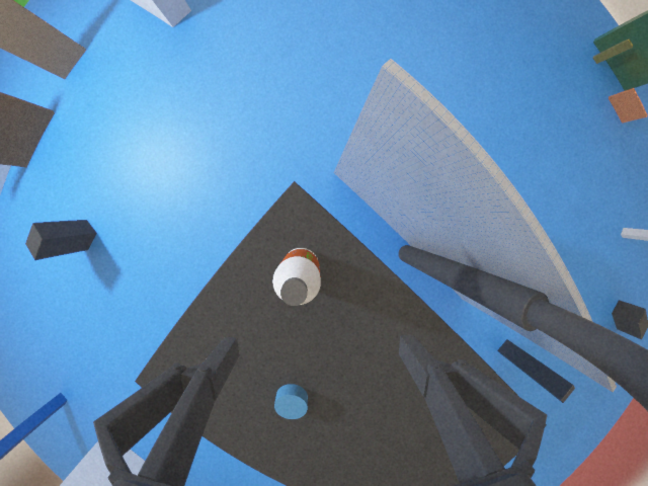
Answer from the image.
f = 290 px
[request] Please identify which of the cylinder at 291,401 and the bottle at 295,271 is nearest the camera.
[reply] the bottle
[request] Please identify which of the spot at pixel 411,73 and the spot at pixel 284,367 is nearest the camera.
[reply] the spot at pixel 284,367
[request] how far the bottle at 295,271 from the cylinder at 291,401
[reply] ~0.29 m
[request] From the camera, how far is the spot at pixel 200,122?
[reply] ~1.34 m
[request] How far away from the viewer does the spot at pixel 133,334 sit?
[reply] ~1.45 m
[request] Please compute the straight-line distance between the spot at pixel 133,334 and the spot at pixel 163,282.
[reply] ~0.46 m
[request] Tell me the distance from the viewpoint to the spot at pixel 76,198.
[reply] ~1.35 m
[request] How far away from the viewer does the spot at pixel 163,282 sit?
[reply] ~1.42 m
